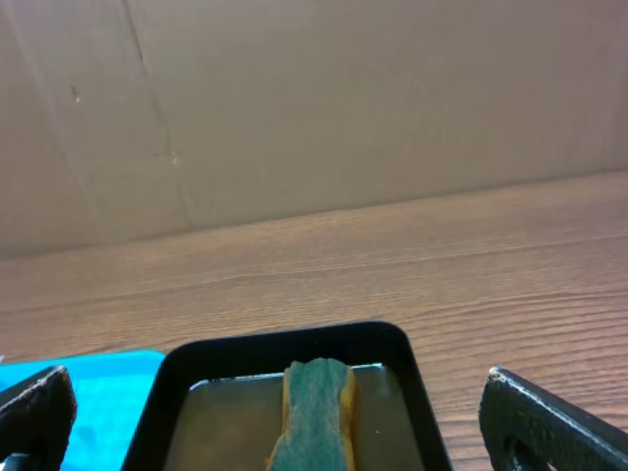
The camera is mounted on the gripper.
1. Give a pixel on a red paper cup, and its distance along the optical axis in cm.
No red paper cup visible.
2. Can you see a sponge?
Yes.
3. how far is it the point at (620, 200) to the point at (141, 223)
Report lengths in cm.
63.6
